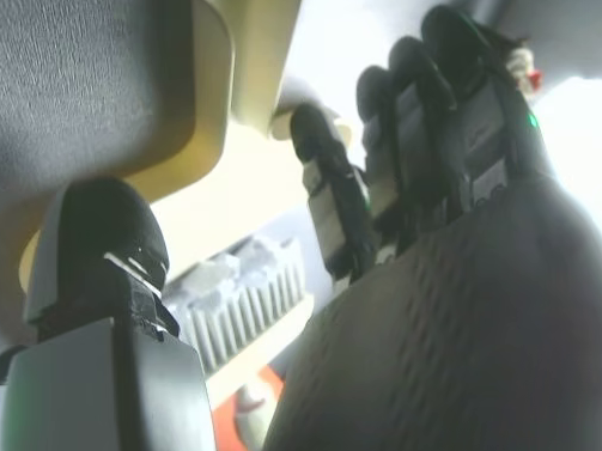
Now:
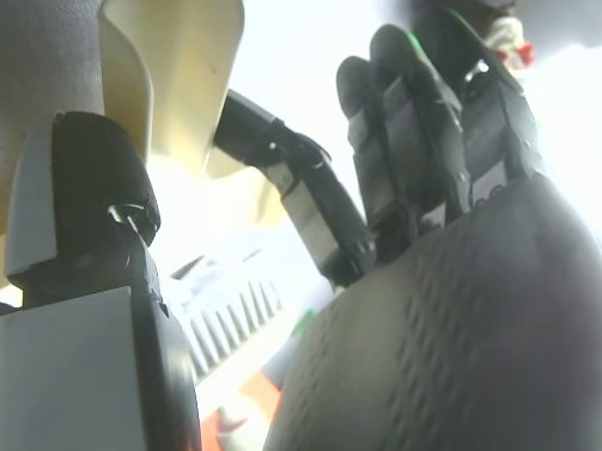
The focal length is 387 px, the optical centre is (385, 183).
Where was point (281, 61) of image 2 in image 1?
[340, 72]
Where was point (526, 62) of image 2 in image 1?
[534, 87]
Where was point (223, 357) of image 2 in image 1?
[250, 339]
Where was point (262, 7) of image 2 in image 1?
[337, 28]
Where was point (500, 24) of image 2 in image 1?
[516, 54]
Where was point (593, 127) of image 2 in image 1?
[587, 148]
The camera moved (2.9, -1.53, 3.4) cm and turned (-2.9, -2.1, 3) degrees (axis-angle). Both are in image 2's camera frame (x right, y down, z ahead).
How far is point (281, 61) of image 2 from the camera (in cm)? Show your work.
In image 1: (340, 72)
Lens distortion: small
Corrected for the turn = (340, 72) rotated by (2.9, 2.1, -3) degrees = (347, 53)
Disparity in x = 347 - 281 = 66 px
Pixels from centre = 347 - 385 = -38 px
Depth = (focal length * move right - pixels from centre * move ahead) / disparity = (387 * 2.9 - (-38) * 3.4) / 66 = (1122.3 - (-129.2)) / 66 = 1251.5 / 66 = 19.0 cm
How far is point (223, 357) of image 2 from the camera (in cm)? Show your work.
In image 1: (250, 339)
Lens distortion: small
Corrected for the turn = (250, 339) rotated by (2.9, 2.1, -3) degrees = (276, 321)
Disparity in x = 276 - 223 = 53 px
Pixels from centre = 276 - 385 = -109 px
Depth = (focal length * move right - pixels from centre * move ahead) / disparity = (387 * 2.9 - (-109) * 3.4) / 53 = (1122.3 - (-370.6)) / 53 = 1492.9 / 53 = 28.2 cm
